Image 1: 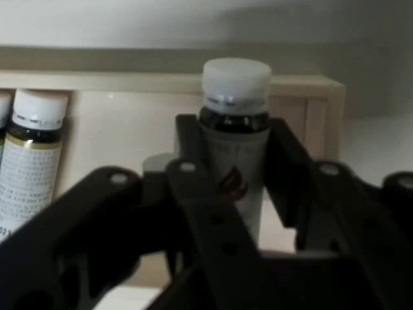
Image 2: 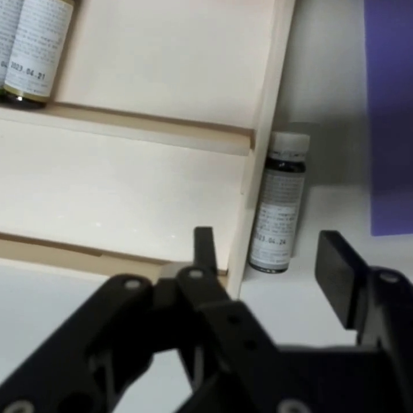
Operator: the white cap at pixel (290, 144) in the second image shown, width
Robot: 21 mm
